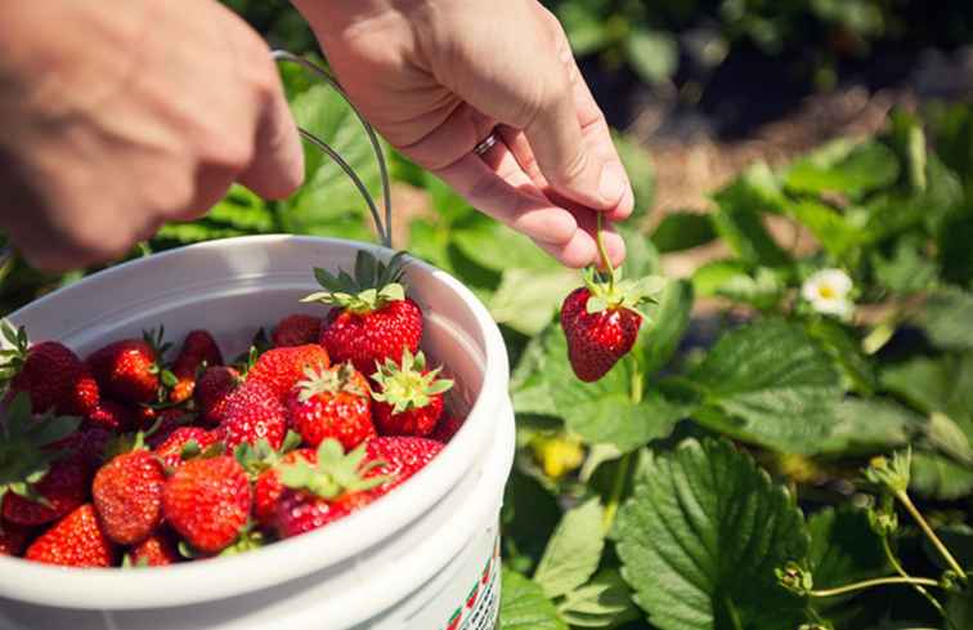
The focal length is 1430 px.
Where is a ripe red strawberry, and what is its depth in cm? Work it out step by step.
Pixel: (368, 313)
Opposite edges: (358, 253), (373, 369)
Span in the image = sqrt((373 - 358)^2 + (369 - 253)^2) = 117 px
Actual span ≈ 4.3 cm
Distance = focal length * actual span / span in the image = 1430 * 4.3 / 117 = 52.6 cm
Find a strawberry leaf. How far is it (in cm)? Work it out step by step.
Pixel: (770, 387)
Opposite edges: (700, 365), (835, 409)
Span in the image = sqrt((835 - 700)^2 + (409 - 365)^2) = 142 px
Actual span ≈ 6.4 cm
Distance = focal length * actual span / span in the image = 1430 * 6.4 / 142 = 64.5 cm
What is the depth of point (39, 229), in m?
0.406
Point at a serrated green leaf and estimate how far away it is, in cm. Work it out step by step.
Pixel: (590, 398)
Opposite edges: (518, 366), (669, 430)
Span in the image = sqrt((669 - 518)^2 + (430 - 366)^2) = 164 px
Actual span ≈ 7.2 cm
Distance = focal length * actual span / span in the image = 1430 * 7.2 / 164 = 62.8 cm
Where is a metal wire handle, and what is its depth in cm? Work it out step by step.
Pixel: (337, 159)
Opposite edges: (286, 50), (391, 244)
Span in the image = sqrt((391 - 286)^2 + (244 - 50)^2) = 221 px
Actual span ≈ 8.5 cm
Distance = focal length * actual span / span in the image = 1430 * 8.5 / 221 = 55.0 cm
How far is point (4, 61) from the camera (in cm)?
38.9
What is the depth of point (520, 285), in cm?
77.2
